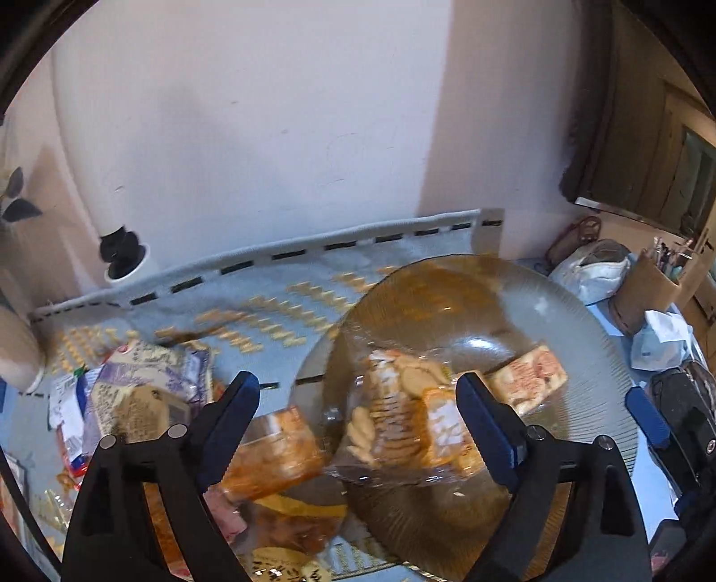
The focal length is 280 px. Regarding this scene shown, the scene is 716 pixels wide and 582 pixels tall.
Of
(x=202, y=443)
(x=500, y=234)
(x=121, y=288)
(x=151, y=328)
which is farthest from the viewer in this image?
(x=500, y=234)

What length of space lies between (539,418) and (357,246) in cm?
19.6

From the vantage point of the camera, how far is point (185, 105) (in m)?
0.14

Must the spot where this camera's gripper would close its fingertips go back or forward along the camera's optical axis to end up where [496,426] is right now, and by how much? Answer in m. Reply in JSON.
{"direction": "back", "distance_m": 0.057}

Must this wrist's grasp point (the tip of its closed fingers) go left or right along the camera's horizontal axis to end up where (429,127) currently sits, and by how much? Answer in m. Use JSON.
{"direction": "right", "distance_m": 0.063}

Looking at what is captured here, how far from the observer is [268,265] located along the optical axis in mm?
176

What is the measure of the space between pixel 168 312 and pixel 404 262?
7.47 inches

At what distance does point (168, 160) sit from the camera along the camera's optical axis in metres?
0.17

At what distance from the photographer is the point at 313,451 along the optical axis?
0.15 metres

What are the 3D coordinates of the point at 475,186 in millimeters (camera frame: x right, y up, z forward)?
(121, 115, 246)

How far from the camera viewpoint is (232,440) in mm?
79

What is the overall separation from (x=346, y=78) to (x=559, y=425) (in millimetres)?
322

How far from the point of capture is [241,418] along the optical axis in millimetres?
89

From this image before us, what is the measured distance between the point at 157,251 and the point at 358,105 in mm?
233

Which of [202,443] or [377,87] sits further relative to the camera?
[377,87]

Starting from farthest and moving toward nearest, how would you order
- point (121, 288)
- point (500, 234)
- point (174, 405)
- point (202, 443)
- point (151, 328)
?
point (500, 234), point (151, 328), point (121, 288), point (174, 405), point (202, 443)

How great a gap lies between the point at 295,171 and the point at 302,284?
0.312 feet

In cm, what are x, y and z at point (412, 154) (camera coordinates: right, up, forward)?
(4.9, 12.6, 21.3)

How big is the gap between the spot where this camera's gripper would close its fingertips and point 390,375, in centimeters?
2.0

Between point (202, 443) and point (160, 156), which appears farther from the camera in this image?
point (160, 156)

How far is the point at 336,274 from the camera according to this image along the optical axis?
0.20 metres

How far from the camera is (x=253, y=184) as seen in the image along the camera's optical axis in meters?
0.20

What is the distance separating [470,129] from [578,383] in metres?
0.25

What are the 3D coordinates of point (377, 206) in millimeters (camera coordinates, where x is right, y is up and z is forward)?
(20, 86, 245)

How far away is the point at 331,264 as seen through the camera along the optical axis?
0.20 m

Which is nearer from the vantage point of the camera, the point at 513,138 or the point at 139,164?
the point at 139,164

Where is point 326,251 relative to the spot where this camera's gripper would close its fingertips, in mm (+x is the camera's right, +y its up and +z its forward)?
(-20, 68, 60)
